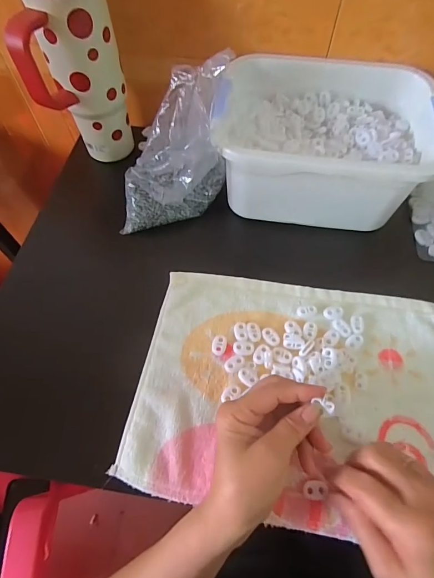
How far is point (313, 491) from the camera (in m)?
0.296
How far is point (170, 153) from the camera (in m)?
0.350
